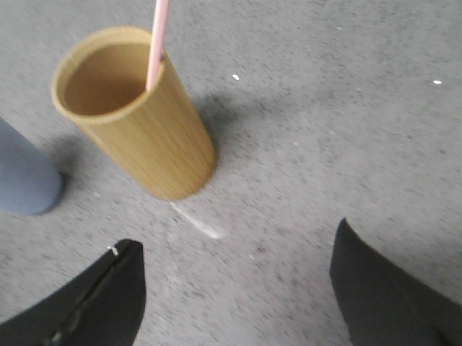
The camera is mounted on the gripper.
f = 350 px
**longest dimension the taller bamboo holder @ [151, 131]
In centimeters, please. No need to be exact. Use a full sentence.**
Measured along its longest side, the taller bamboo holder @ [151, 131] is about 15 cm.

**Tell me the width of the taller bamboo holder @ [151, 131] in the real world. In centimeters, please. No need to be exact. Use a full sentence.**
From the image, the width of the taller bamboo holder @ [151, 131] is estimated at 8 cm.

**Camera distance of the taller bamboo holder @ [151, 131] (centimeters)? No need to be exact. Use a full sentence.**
The estimated depth of the taller bamboo holder @ [151, 131] from the camera is 24 cm.

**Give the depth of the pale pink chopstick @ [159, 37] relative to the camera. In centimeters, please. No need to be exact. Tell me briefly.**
The depth at the pale pink chopstick @ [159, 37] is 22 cm.

